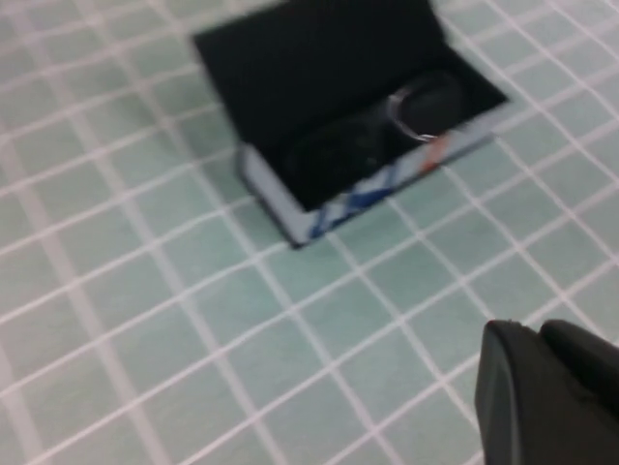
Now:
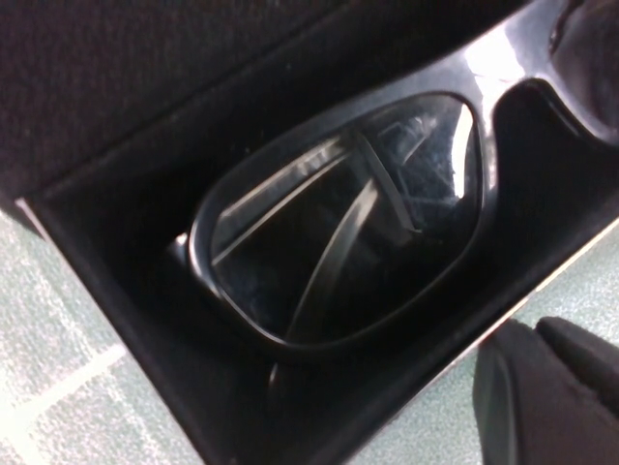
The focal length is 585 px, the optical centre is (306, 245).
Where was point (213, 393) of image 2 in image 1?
[291, 170]
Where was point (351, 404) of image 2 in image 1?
[329, 176]
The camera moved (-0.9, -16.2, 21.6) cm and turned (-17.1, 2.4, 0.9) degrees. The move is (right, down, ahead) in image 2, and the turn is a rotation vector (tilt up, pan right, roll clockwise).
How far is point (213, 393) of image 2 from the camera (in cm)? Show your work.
Match in image 1: (291, 170)
Lens distortion: small
Without the rotation = (291, 170) rotated by (17.1, -2.4, -0.9) degrees = (261, -20)
Parallax in y = -20 - 393 = -413 px
Pixels from centre = -20 - 245 = -265 px
Depth = (focal length × move down - pixels from centre × move ahead) / parallax = (585 × (-16.2) - (-265) × 21.6) / (-413) = (-9477 - (-5724)) / (-413) = -3753 / (-413) = 9.1 cm
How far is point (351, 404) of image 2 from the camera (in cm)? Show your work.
Match in image 1: (329, 176)
Lens distortion: small
Without the rotation = (329, 176) rotated by (17.1, -2.4, -0.9) degrees = (303, -13)
Parallax in y = -13 - 404 = -417 px
Pixels from centre = -13 - 245 = -258 px
Depth = (focal length × move down - pixels from centre × move ahead) / parallax = (585 × (-16.2) - (-258) × 21.6) / (-417) = (-9477 - (-5572.8)) / (-417) = -3904.2 / (-417) = 9.4 cm
